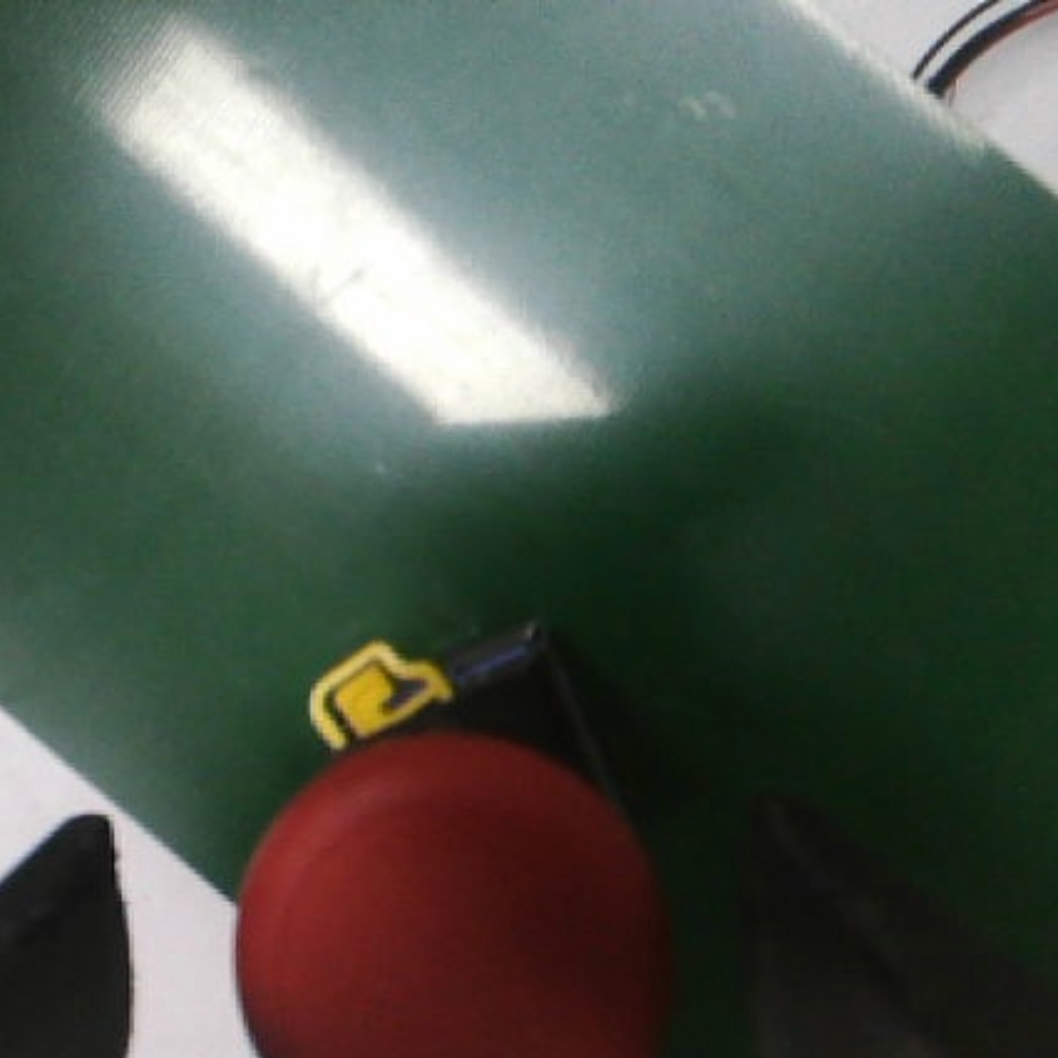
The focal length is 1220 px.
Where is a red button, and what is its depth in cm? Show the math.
Pixel: (450, 954)
Edge pixels: (237, 956), (669, 956)
Span in pixels = 669 - 237 = 432 px
Physical span ~ 3.9 cm
Depth = focal length * physical span / span in pixels = 1220 * 3.9 / 432 = 11.0 cm
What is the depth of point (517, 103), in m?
0.171
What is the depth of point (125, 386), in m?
0.182
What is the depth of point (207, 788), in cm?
18.3
